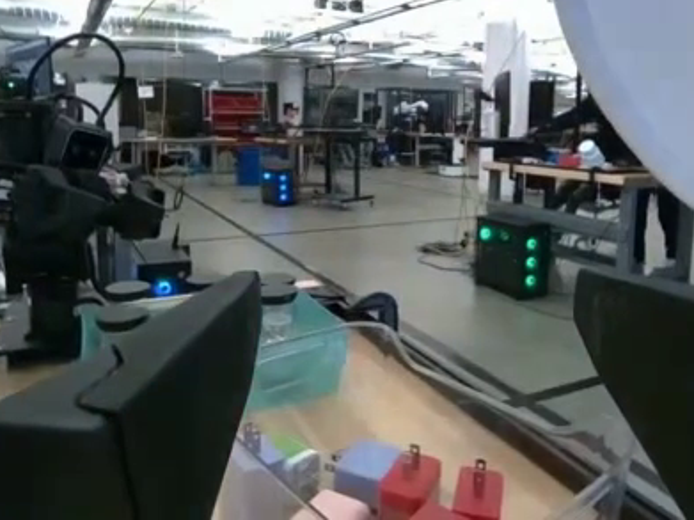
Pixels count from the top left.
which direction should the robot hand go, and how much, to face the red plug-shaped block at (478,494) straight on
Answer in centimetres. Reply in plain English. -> You'd go 5.3 cm to the right and 23.2 cm down.
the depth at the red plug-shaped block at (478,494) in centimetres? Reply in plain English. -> Close to 34.3 cm.
